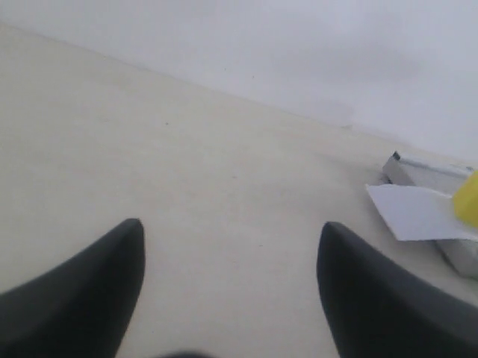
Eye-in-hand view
the paper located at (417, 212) along-axis offset from the fingertips = 12.7 in
the paper offset left or right of the fingertips = Right: 9.8 in
